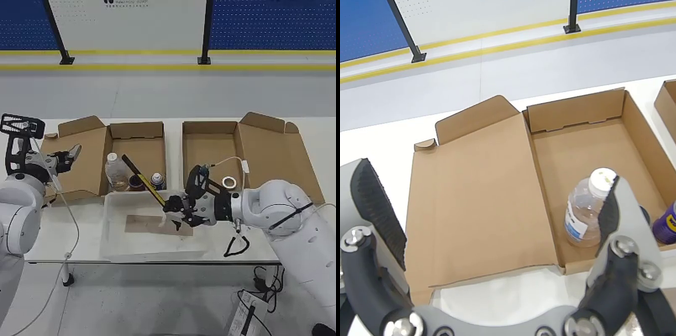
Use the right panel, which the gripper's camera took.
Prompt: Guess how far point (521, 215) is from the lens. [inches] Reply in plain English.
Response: Along the camera's viewing axis, point (521, 215) is 15.4 inches out.

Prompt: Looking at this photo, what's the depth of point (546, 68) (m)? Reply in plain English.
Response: Point (546, 68) lies at roughly 1.963 metres from the camera.

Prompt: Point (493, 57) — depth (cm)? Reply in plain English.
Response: Relative to the camera, point (493, 57) sits at a depth of 215.2 centimetres.

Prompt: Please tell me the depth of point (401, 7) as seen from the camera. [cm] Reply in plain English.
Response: Point (401, 7) is at a depth of 198.5 centimetres.

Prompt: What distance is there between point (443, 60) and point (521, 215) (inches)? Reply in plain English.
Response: A string stretched from point (443, 60) to point (521, 215) would measure 88.0 inches.

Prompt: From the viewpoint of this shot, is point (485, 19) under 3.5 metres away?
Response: yes

